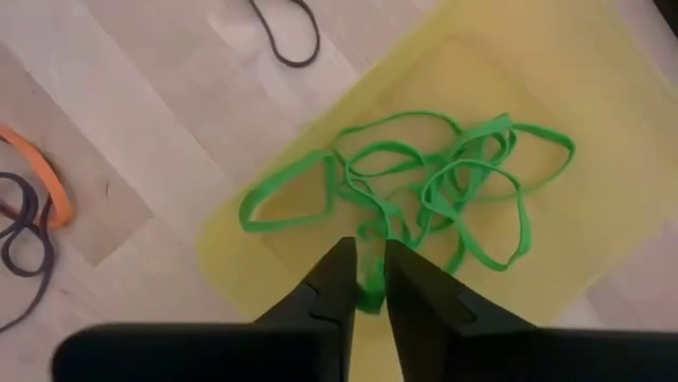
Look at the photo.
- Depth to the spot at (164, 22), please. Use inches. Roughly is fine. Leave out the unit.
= 7
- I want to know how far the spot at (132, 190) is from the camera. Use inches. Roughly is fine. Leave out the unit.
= 8
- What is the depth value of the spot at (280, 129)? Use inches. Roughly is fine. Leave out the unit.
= 8
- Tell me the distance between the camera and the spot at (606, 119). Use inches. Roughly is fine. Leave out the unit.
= 8
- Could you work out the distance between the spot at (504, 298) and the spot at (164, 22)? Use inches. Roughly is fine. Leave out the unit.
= 10
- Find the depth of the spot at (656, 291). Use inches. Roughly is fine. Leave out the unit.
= 8
